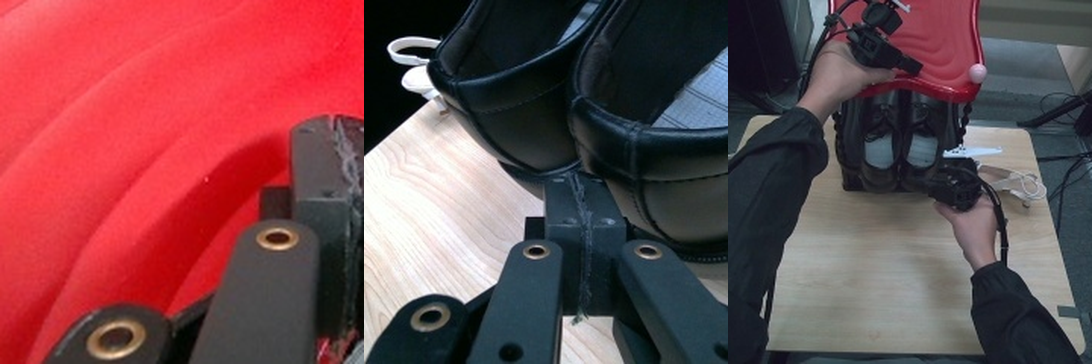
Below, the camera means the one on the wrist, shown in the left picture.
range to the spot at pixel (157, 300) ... 100 millimeters.
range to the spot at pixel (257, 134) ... 104 millimeters.
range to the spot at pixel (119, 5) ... 106 millimeters.
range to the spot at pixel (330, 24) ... 122 millimeters.
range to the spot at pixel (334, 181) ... 80 millimeters.
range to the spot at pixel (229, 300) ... 62 millimeters.
